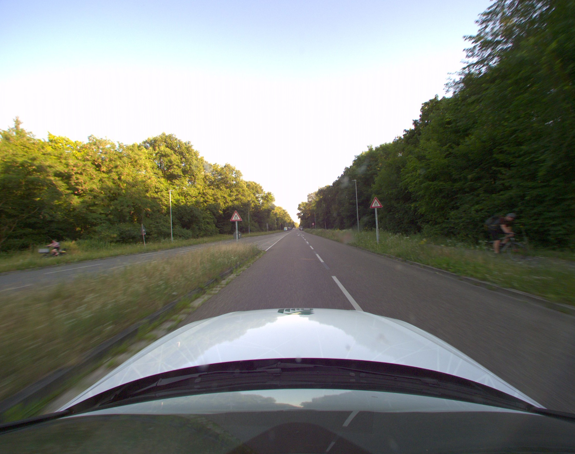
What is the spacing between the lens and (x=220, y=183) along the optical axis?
56.0 m

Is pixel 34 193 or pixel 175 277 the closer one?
pixel 175 277

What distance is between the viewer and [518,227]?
9450 mm

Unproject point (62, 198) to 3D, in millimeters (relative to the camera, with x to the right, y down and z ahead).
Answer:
(-25142, -3133, 24983)

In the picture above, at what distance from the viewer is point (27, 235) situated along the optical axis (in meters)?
26.8

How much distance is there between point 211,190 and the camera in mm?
50007

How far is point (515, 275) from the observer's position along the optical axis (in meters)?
4.99

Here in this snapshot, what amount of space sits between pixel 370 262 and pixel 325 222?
5986 centimetres

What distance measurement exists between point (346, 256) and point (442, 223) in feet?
29.2

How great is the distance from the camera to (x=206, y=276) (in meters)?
6.10

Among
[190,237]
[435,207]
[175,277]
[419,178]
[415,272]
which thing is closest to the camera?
[175,277]

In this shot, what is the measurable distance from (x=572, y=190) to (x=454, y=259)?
641 cm

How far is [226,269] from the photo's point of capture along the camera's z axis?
7.68 meters

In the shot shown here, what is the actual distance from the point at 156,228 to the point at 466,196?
3591 cm

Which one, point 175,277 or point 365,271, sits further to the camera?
point 365,271

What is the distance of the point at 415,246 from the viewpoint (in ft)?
31.7

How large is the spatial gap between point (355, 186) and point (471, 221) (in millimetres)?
24140

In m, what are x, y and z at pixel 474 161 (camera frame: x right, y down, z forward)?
(11.86, -4.07, 13.46)

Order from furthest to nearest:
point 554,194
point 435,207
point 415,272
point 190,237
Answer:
point 190,237 > point 435,207 > point 554,194 > point 415,272

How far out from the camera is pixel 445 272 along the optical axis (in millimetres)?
6832

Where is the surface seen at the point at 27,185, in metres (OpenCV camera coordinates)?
(-35.56, -5.64, 30.66)

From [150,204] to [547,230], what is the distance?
3688cm

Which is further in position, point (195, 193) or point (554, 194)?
point (195, 193)
